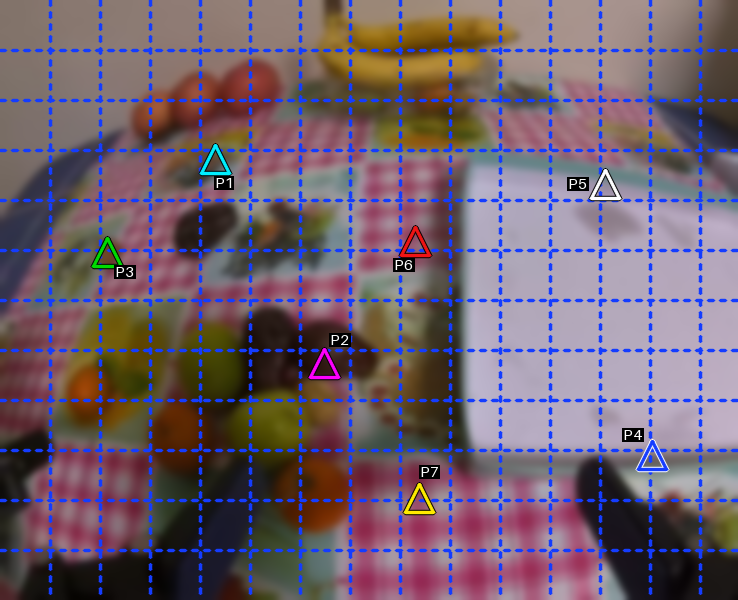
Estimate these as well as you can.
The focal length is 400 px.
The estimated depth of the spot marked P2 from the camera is 0.20 meters.
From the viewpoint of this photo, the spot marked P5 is 0.27 meters away.
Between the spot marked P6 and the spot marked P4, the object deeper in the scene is the spot marked P6.
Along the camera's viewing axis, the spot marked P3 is 0.31 meters out.
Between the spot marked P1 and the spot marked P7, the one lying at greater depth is the spot marked P1.
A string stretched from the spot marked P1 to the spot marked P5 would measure 0.37 meters.
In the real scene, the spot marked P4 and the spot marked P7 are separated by 0.13 meters, point to point.
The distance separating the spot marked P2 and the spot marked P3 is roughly 0.25 meters.
